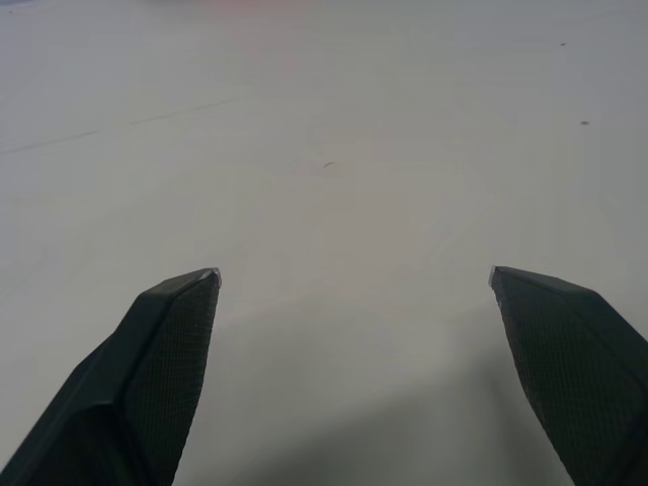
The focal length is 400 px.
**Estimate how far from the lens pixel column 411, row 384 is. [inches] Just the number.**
4.2

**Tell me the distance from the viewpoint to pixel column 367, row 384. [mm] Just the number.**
108

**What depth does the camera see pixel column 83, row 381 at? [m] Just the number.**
0.060

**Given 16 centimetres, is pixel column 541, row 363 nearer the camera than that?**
Yes.

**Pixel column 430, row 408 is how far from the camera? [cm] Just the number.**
10.2

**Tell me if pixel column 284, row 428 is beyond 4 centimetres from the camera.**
Yes.

